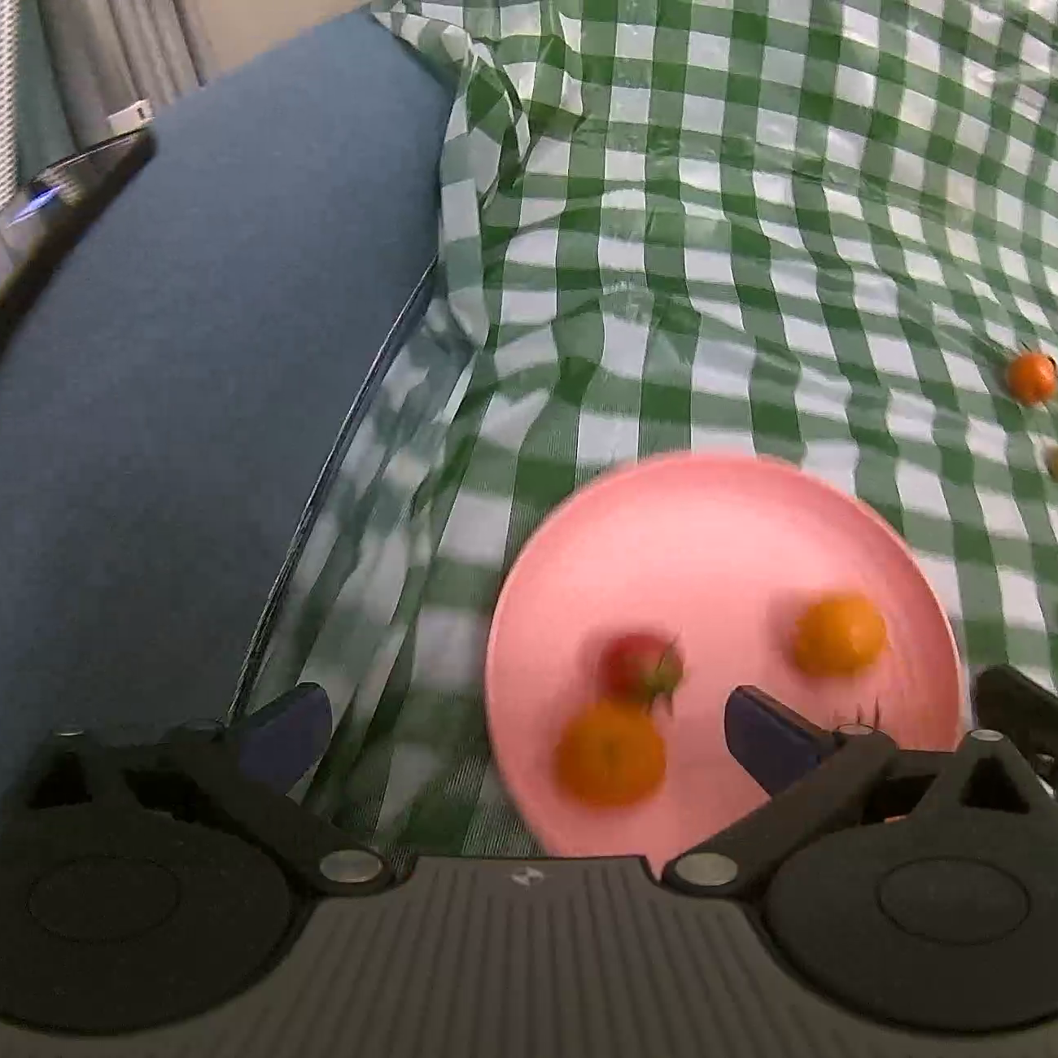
If x increases rightward in the image, is the image x of the phone minus the image x of the small orange at (613, 747) negative or positive?
Negative
To move the view from the phone over to the small orange at (613, 747), should the camera pan left or right?
Right
